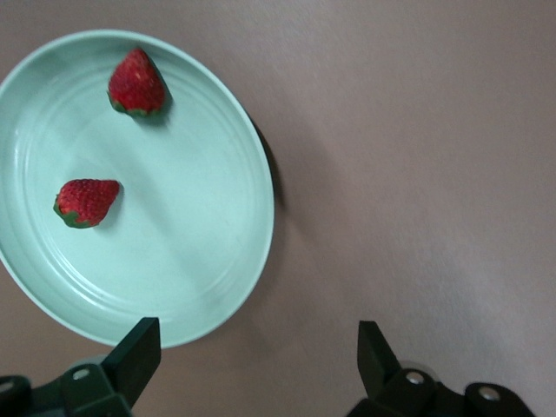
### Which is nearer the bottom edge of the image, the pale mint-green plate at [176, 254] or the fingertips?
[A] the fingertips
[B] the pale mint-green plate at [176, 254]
A

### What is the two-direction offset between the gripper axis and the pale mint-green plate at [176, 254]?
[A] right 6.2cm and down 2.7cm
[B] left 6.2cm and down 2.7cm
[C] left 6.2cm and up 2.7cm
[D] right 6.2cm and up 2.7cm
C

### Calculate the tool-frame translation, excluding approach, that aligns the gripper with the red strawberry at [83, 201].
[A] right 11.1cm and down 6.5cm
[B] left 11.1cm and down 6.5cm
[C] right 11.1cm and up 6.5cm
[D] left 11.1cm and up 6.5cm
D

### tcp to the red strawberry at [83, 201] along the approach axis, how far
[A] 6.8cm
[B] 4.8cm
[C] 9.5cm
B

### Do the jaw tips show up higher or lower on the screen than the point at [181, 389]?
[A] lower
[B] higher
B

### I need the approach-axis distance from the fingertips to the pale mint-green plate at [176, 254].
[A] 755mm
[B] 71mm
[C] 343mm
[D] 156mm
B

